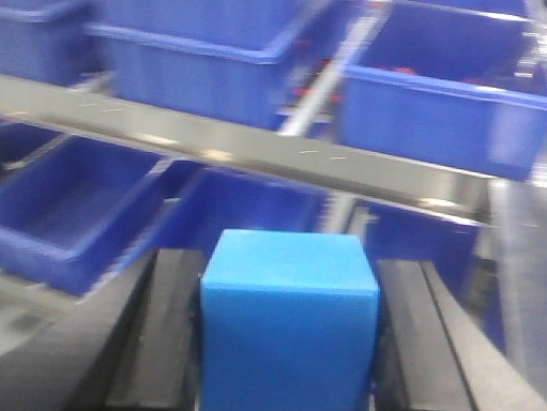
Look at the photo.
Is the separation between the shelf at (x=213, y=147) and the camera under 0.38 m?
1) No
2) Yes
1
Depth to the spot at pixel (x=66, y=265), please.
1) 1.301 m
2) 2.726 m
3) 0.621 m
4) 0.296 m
1
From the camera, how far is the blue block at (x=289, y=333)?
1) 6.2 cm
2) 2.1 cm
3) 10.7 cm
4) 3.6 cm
3
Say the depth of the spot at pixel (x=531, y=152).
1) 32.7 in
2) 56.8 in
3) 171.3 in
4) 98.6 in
1
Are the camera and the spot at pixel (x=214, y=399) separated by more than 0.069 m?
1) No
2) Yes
2
